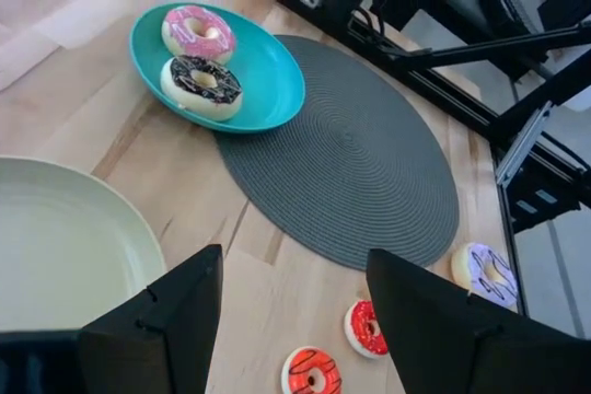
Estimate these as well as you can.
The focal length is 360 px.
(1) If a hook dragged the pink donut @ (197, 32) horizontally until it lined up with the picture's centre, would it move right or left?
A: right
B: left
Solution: A
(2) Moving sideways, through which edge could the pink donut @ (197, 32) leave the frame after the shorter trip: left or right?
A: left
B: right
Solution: A
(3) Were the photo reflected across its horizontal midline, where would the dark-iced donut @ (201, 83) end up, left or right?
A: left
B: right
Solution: A
